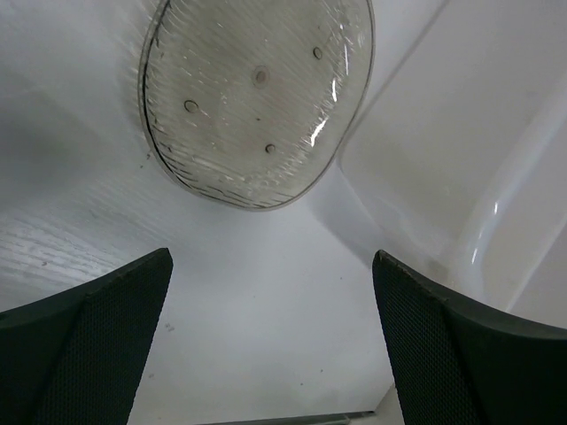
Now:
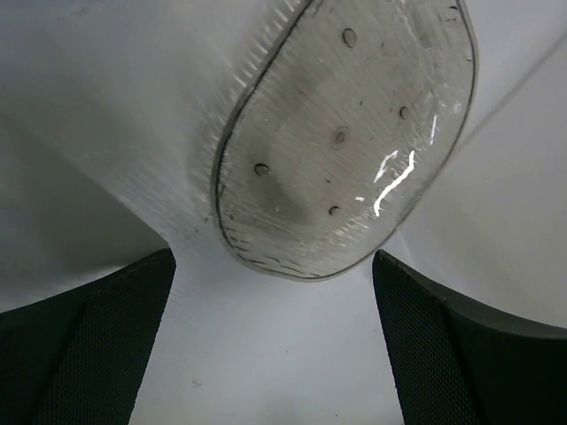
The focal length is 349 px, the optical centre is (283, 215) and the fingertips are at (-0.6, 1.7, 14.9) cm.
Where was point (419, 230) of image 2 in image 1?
[355, 163]
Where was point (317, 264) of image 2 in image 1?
[262, 198]
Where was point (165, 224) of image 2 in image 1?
[109, 159]
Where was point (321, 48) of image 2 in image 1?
out of view
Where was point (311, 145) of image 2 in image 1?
[234, 84]
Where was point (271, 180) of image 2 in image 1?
[202, 117]
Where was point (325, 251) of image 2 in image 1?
[268, 187]
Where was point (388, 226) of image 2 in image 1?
[324, 160]
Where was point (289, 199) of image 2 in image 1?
[223, 136]
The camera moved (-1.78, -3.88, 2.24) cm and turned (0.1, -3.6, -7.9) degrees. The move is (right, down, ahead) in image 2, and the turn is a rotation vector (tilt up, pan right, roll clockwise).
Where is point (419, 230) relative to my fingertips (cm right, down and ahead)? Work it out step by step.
Match in image 1: (355, 163)
Lens distortion: small
With the camera's turn undone = (355, 163) rotated by (-0.1, 3.6, 7.9) degrees = (385, 175)
Parallax in y = 175 − 230 = -55 px
Pixels from centre = 175 − 215 = -40 px
Depth = (focal length × move down − pixels from centre × move ahead) ÷ parallax = (349 × (-3.88) − (-40) × 2.24) ÷ (-55) = (-1354.12 − (-89.6)) ÷ (-55) = -1264.52 ÷ (-55) = 23.0 cm
Right of the camera = (x − centre x) × depth ÷ focal length = (419 − 283) × 23.0 ÷ 349 = 9.0 cm
Down from the camera = (y − centre y) × depth ÷ focal length = (230 − 215) × 23.0 ÷ 349 = 1.0 cm
From the fingertips = (right, down, depth) − fingertips = (9.0, 1.0, 23.0) − (-0.6, 1.7, 14.9) = (9.6, -0.7, 8.1) cm
Is that point where the fingertips would close? no
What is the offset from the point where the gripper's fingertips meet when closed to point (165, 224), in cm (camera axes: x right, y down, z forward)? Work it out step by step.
Match in image 1: (109, 159)
Lens distortion: small
With the camera's turn undone = (109, 159) rotated by (-0.1, 3.6, 7.9) degrees = (144, 140)
Parallax in y = 140 − 224 = -84 px
Pixels from centre = 140 − 215 = -75 px
Depth = (focal length × move down − pixels from centre × move ahead) ÷ parallax = (349 × (-3.88) − (-75) × 2.24) ÷ (-84) = (-1354.12 − (-168)) ÷ (-84) = -1186.12 ÷ (-84) = 14.1 cm
Right of the camera = (x − centre x) × depth ÷ focal length = (165 − 283) × 14.1 ÷ 349 = -4.8 cm
Down from the camera = (y − centre y) × depth ÷ focal length = (224 − 215) × 14.1 ÷ 349 = 0.4 cm
From the fingertips = (right, down, depth) − fingertips = (-4.8, 0.4, 14.1) − (-0.6, 1.7, 14.9) = (-4.2, -1.3, -0.8) cm
Is that point where the fingertips would close? maybe
